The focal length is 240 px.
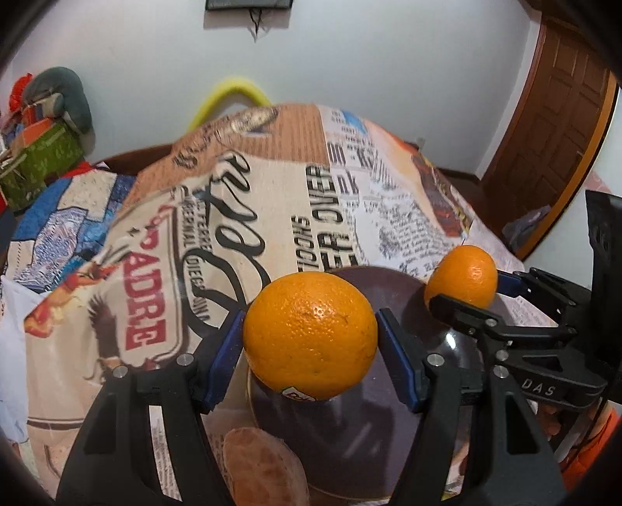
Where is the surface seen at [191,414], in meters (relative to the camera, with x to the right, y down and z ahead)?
(-0.034, 0.046, 0.049)

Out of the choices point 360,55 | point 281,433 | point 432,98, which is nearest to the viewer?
point 281,433

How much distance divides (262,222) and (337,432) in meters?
0.229

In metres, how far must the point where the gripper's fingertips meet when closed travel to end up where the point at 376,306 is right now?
0.088

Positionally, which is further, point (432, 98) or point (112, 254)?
point (432, 98)

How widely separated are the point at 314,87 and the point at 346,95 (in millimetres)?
194

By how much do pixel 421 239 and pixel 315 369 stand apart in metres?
0.243

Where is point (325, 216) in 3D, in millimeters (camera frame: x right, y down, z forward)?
(18, -44, 302)

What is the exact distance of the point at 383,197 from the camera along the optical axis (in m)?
0.353

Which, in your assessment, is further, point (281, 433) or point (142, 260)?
point (142, 260)

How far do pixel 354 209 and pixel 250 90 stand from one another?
1.067m

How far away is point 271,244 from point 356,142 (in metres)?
0.302

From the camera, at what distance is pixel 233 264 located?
21.8 cm

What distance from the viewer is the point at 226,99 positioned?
98.5cm

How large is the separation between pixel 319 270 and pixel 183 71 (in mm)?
1244

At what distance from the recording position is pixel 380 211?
0.331m

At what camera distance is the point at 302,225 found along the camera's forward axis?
280 millimetres

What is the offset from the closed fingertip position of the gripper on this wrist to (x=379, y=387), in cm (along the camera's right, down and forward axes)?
(5.2, 6.9, 2.6)

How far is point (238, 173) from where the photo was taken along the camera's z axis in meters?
0.301

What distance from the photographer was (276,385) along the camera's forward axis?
96 millimetres

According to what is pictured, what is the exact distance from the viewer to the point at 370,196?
35.0 cm

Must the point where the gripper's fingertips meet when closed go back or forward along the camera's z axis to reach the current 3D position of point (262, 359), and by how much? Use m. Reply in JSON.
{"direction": "back", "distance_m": 0.035}

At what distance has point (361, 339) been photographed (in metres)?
0.095

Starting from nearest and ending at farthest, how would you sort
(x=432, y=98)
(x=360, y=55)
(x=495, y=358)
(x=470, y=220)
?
1. (x=495, y=358)
2. (x=470, y=220)
3. (x=360, y=55)
4. (x=432, y=98)

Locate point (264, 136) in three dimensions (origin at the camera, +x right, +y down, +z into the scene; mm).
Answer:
(-80, -194, 367)

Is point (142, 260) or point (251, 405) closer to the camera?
point (251, 405)

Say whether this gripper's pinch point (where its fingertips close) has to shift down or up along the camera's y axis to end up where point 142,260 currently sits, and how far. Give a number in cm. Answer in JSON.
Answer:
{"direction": "up", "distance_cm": 2.7}
